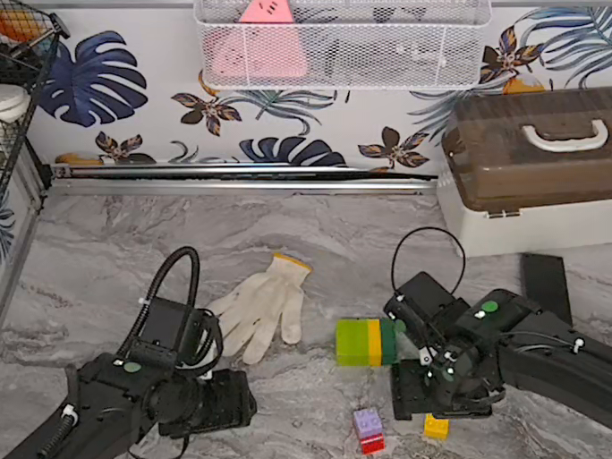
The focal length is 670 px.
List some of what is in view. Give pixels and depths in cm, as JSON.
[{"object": "white knit work glove", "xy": [247, 318], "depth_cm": 105.3}, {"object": "brown lid tool box", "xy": [516, 149], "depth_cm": 101.4}, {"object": "pink triangle object", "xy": [266, 42], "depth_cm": 88.5}]
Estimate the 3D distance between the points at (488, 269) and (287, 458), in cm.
47.0
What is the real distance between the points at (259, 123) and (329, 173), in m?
0.18
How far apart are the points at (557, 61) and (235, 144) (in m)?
0.58
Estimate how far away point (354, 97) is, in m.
1.15
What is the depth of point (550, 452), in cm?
92.7
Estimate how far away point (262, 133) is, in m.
1.24
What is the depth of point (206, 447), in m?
0.93
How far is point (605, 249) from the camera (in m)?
1.15
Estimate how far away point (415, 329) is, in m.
0.70
